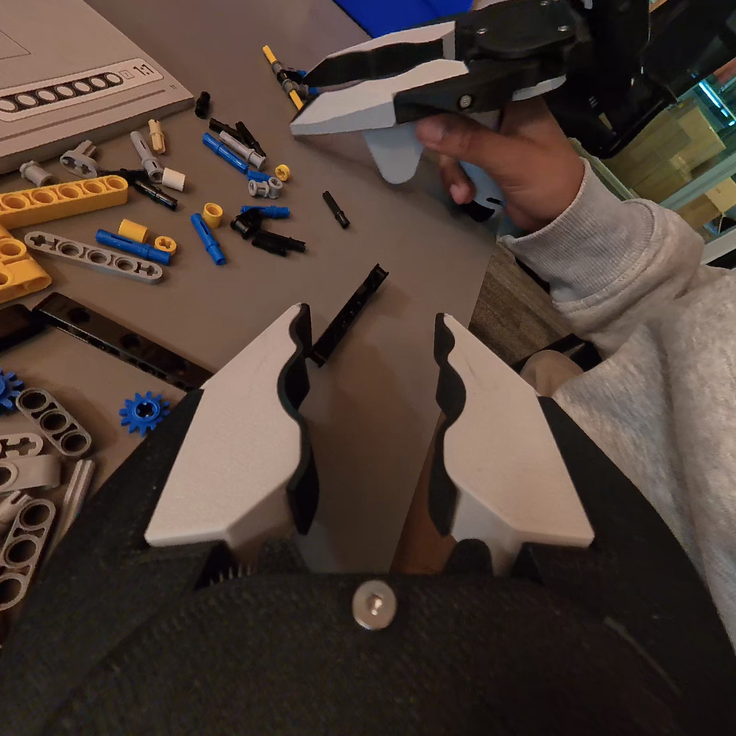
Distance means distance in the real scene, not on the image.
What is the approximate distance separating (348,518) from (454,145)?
0.207 metres

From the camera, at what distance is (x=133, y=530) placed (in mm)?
66

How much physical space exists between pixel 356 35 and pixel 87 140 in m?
0.287

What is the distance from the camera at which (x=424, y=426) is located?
18.2 centimetres

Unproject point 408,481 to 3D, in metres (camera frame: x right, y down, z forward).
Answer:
(0.018, 0.049, 0.165)

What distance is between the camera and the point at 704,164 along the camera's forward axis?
10.834ft

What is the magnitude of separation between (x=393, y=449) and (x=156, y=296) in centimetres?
11.3

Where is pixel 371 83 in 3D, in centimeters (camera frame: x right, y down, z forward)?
(0.2, -15.3, 19.3)

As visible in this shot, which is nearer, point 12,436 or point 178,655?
point 178,655

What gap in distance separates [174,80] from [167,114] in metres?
0.022

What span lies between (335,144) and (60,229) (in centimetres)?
16.7

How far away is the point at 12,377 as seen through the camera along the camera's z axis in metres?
0.108

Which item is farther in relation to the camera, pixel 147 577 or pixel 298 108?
pixel 298 108

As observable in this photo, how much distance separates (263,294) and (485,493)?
0.131 m

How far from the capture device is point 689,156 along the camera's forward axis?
3308 millimetres

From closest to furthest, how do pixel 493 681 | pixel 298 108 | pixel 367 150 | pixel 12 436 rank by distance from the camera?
pixel 493 681, pixel 12 436, pixel 298 108, pixel 367 150

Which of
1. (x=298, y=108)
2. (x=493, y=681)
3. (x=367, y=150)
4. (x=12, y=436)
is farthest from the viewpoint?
(x=367, y=150)

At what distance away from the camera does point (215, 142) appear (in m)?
0.181

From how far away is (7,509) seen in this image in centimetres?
9.6

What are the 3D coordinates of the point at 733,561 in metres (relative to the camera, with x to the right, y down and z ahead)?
(0.137, 0.072, 0.138)

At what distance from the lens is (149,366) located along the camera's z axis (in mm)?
131

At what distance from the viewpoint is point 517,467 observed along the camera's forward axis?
74mm

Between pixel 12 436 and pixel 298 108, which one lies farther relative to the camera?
pixel 298 108
